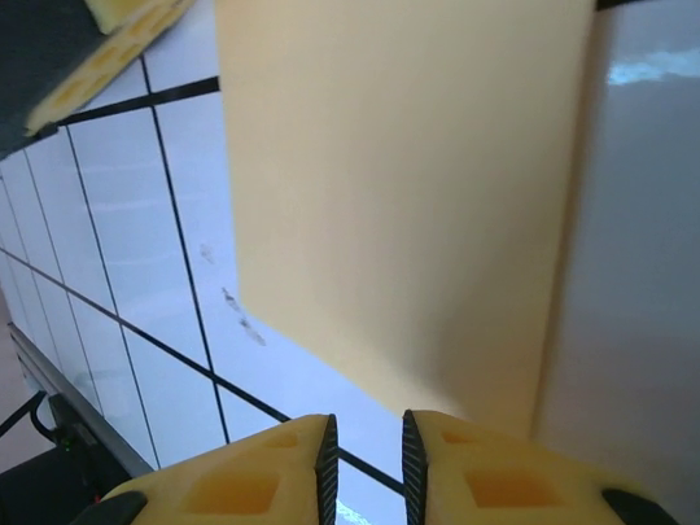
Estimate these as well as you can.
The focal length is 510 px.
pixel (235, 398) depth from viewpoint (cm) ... 18
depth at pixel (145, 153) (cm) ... 18
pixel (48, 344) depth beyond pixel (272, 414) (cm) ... 28
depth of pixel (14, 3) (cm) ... 9
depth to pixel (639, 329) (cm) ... 7
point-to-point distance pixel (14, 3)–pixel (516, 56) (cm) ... 8
